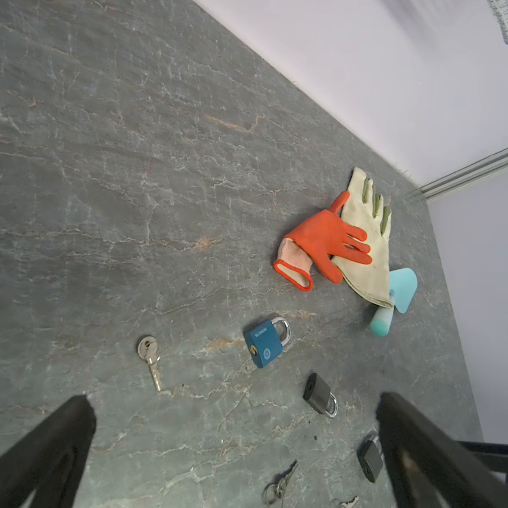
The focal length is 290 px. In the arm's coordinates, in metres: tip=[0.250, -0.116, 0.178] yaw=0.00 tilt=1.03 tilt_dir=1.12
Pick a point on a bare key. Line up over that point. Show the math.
Bare key: pixel (150, 358)
Where the gripper would land: (96, 400)
Offset right in the picture ≈ 0.037 m
Offset up in the picture ≈ 0.029 m
Picture right, in the arm's axes = (cos(yaw), sin(yaw)) = (cos(0.00), sin(0.00)) = (1.000, 0.000)
Picture up, in the arm's axes = (-sin(yaw), cos(yaw)) = (0.000, 1.000)
Move = offset right × picture right + offset up × picture up = 0.037 × (1.000, 0.000) + 0.029 × (0.000, 1.000) = (0.037, 0.029) m
New position = tip + move = (0.250, -0.116) + (0.037, 0.029) = (0.287, -0.087) m
Distance to move = √(0.037² + 0.029²) = 0.047 m
Lined up before moving (within 0.02 m)? 0.047 ≥ 0.02, so no
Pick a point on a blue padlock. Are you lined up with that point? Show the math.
Blue padlock: pixel (266, 343)
Where the gripper would land: (96, 400)
Offset right in the picture ≈ 0.159 m
Offset up in the picture ≈ 0.047 m
Picture right, in the arm's axes = (cos(yaw), sin(yaw)) = (cos(0.00), sin(0.00)) = (1.000, 0.000)
Picture up, in the arm's axes = (-sin(yaw), cos(yaw)) = (0.000, 1.000)
Move = offset right × picture right + offset up × picture up = 0.159 × (1.000, 0.000) + 0.047 × (0.000, 1.000) = (0.159, 0.047) m
New position = tip + move = (0.250, -0.116) + (0.159, 0.047) = (0.409, -0.069) m
Distance to move = √(0.159² + 0.047²) = 0.166 m
Lined up (within 0.02 m)? 0.166 ≥ 0.02, so no
